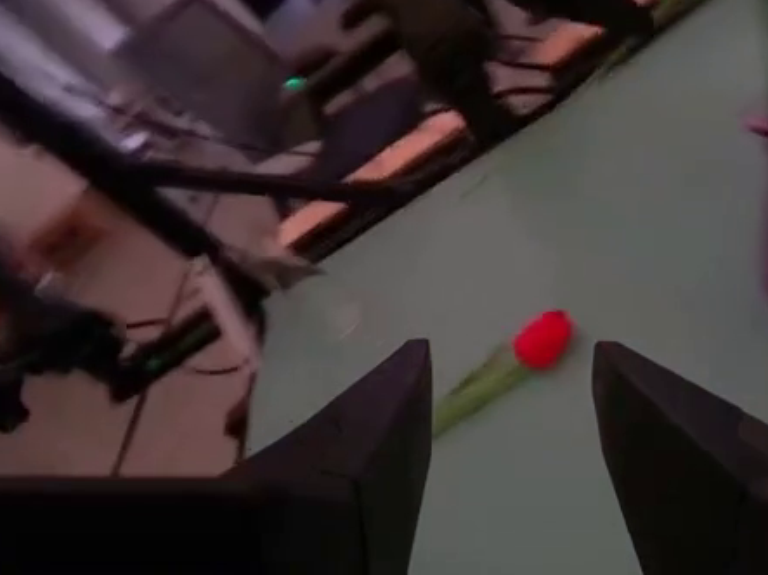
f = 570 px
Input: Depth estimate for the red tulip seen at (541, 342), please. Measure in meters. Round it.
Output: 0.39 meters
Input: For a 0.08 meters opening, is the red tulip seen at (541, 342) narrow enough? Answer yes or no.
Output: yes
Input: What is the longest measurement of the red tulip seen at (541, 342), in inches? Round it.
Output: 2 inches
